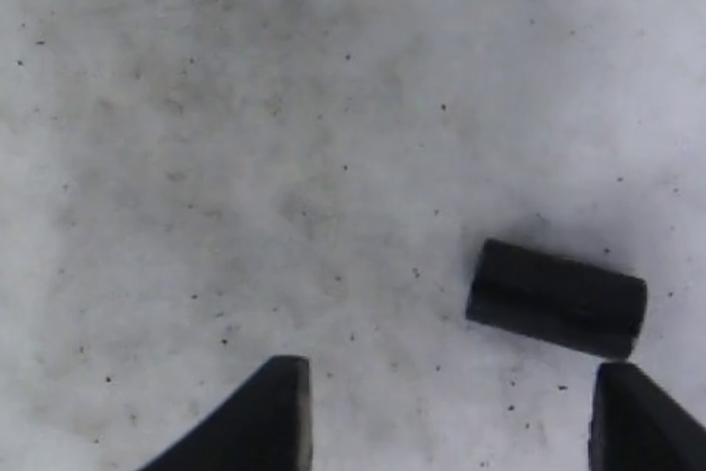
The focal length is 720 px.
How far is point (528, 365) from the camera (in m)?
0.164
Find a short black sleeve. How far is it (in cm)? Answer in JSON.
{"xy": [555, 298], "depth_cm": 14.6}
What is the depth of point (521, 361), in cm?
16.4
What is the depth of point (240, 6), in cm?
15.9
